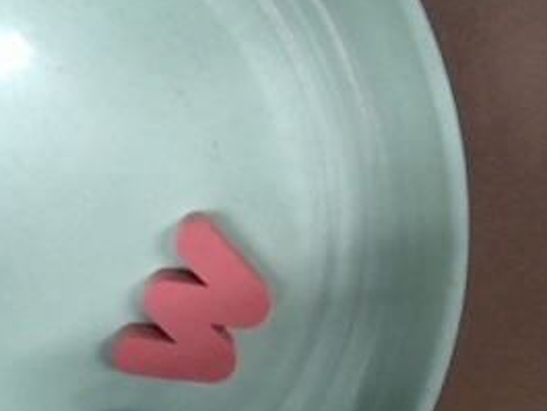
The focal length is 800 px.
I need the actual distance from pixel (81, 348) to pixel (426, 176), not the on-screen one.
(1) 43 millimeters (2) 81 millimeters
(2)
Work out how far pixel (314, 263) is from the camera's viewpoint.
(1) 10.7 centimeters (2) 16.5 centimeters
(2)
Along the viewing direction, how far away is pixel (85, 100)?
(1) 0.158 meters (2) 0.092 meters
(1)
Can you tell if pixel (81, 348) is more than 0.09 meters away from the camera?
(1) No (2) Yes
(2)
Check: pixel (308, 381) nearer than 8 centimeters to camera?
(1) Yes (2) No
(2)
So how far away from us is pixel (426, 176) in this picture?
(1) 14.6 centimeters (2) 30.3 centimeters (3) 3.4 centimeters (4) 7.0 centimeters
(1)
